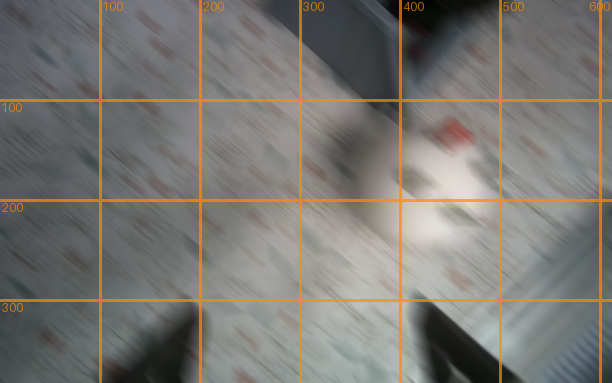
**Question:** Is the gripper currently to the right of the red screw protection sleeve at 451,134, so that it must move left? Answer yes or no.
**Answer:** No

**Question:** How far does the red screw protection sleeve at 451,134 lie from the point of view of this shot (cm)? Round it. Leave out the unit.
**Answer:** 15

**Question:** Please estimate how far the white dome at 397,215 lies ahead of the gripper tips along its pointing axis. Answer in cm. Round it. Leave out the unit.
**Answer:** 9

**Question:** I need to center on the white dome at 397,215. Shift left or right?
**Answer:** right

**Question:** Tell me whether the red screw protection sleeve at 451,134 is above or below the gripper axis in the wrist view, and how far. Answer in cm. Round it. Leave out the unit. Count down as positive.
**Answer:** -5

